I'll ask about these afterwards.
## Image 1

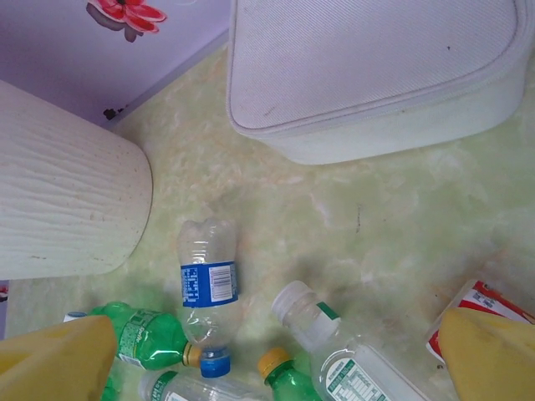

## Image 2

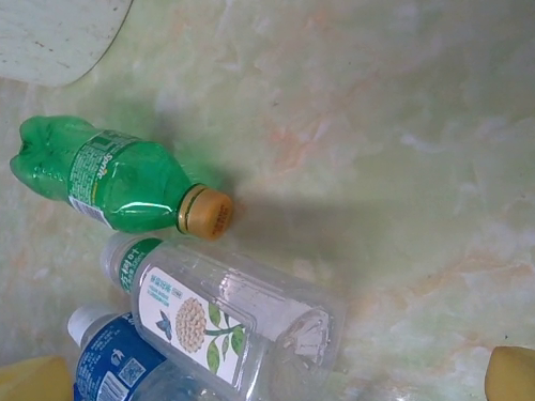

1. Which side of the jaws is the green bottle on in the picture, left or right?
Left
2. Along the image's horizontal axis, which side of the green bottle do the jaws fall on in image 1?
Right
